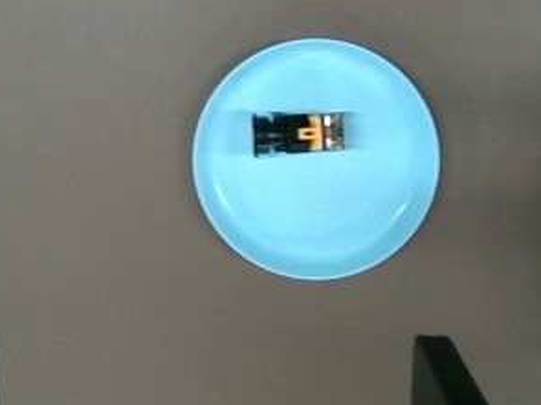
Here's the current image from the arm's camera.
| the blue plate est. width | 186mm. |
| camera depth of the blue plate | 562mm. |
